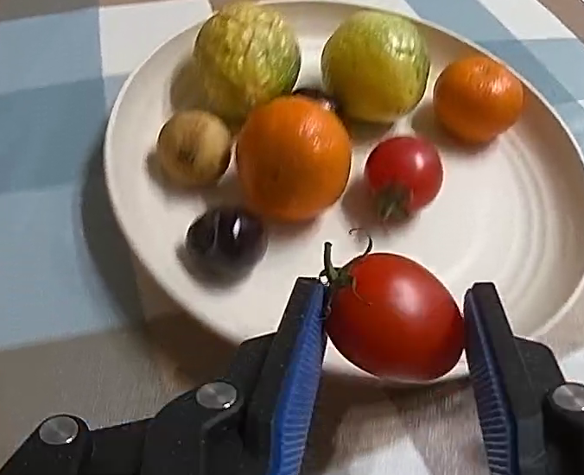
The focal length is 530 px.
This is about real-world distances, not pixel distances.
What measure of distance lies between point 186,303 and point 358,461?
0.230 ft

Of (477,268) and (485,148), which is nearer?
(477,268)

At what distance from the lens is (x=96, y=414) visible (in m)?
0.152

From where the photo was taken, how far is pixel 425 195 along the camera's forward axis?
0.630 ft

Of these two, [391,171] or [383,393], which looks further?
[391,171]

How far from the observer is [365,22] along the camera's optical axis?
0.684ft

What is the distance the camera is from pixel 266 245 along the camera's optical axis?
177 millimetres

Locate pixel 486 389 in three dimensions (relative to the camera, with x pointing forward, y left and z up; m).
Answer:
(0.090, -0.034, -0.029)

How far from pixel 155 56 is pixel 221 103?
0.038m

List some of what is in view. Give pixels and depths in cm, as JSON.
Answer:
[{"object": "small brown fruit", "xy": [194, 160], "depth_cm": 18.6}, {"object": "dark plum", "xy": [226, 237], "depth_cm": 16.6}, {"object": "cream plate", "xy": [521, 238], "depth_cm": 20.7}, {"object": "small tomato", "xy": [403, 174], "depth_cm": 18.8}, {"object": "red tomato", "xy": [395, 326], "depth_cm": 11.2}]

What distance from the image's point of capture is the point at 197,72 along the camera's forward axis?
8.87 inches

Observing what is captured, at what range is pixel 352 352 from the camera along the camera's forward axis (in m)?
0.118

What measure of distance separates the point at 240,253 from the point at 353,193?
0.209 ft

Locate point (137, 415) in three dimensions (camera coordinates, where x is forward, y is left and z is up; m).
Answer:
(0.154, 0.049, -0.055)

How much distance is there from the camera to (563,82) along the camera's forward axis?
0.957ft

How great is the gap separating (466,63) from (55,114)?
18.9 centimetres

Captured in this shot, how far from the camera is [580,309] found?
0.635ft

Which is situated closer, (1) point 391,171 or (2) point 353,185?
(1) point 391,171
